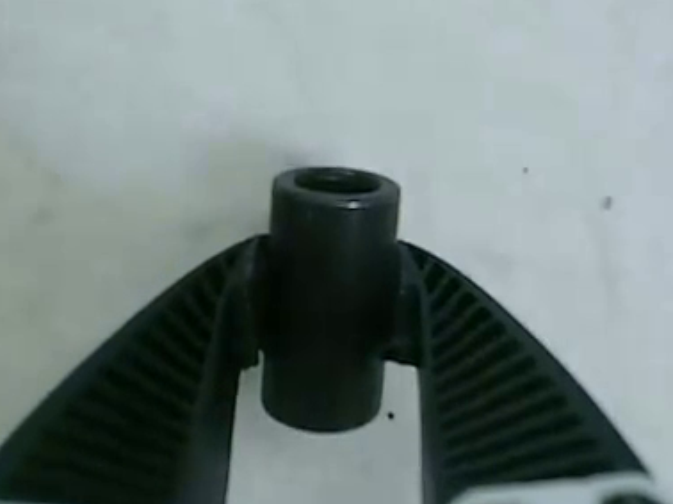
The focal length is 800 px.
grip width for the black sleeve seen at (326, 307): 2.2 centimeters
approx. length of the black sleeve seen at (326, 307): 4.1 centimeters
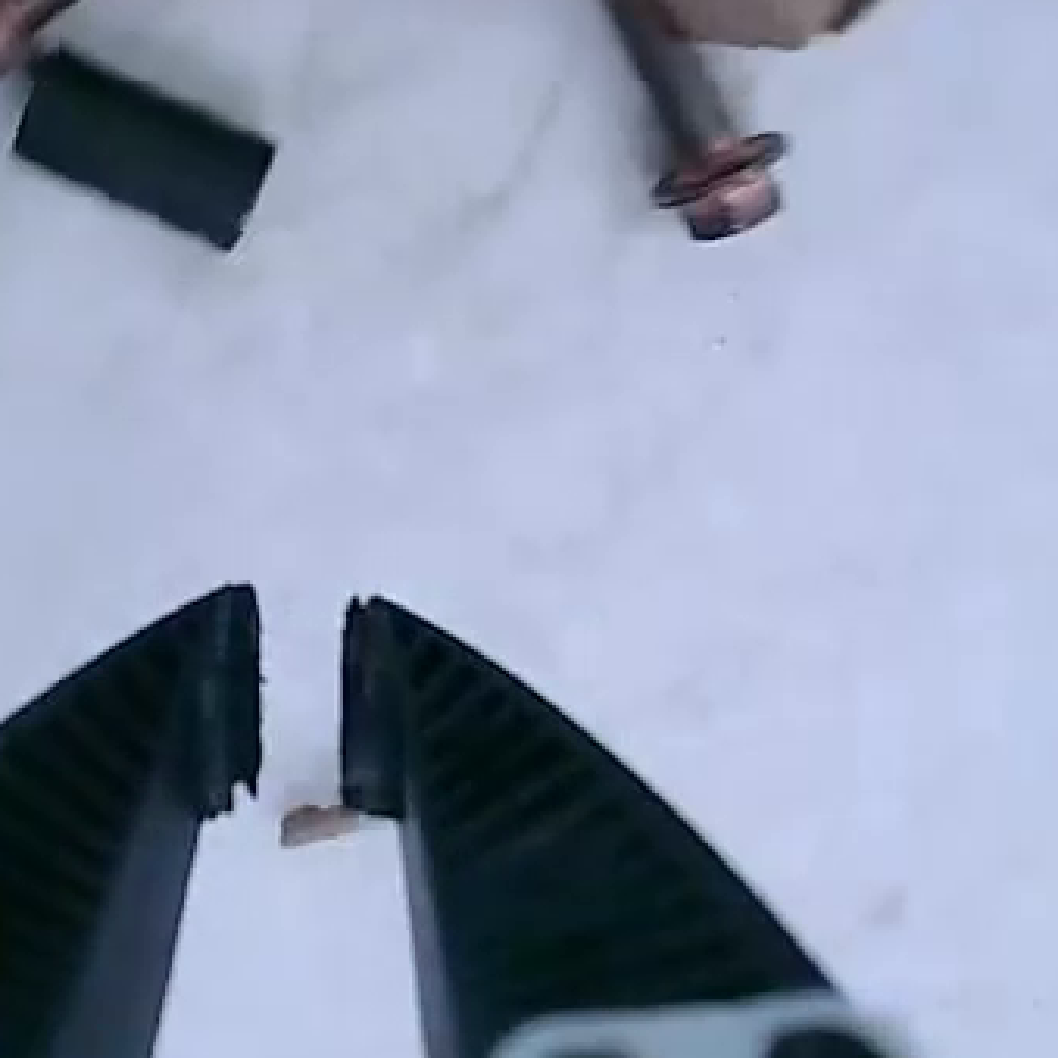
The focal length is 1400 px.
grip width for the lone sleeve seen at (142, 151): 1.7 centimeters
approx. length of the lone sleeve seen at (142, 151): 3.4 centimeters
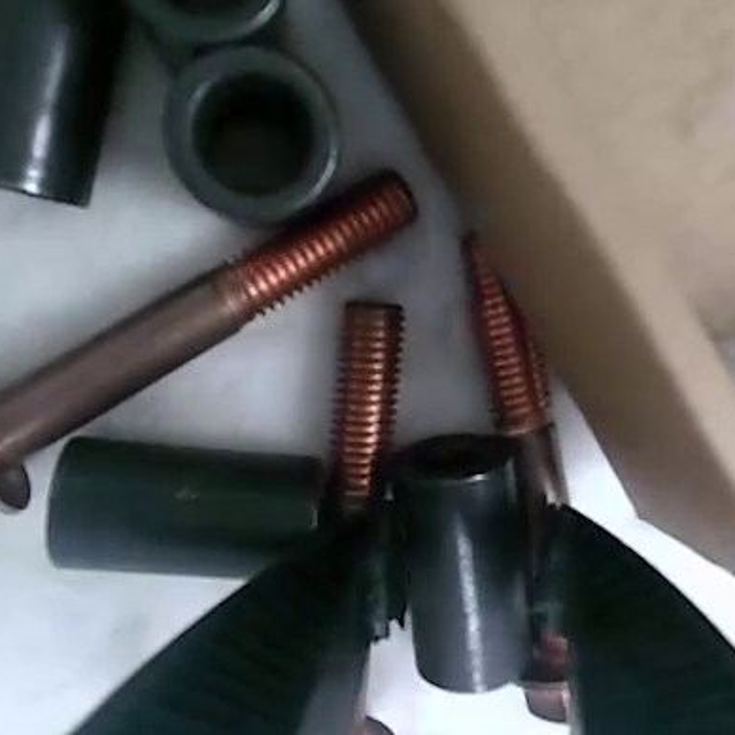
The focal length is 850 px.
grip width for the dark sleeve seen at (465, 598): 1.7 centimeters
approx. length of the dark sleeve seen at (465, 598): 3.6 centimeters
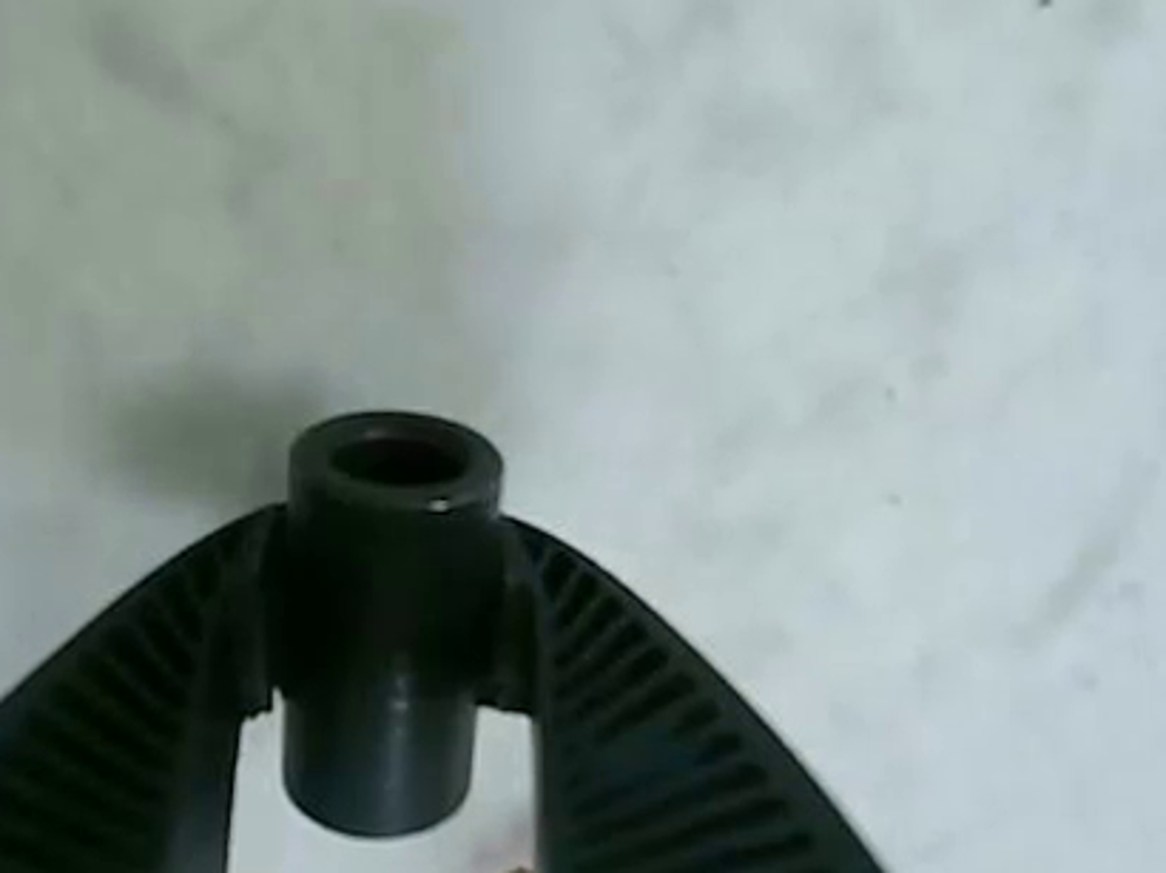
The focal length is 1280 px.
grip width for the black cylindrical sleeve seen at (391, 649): 1.9 centimeters
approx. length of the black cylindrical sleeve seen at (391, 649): 4.2 centimeters
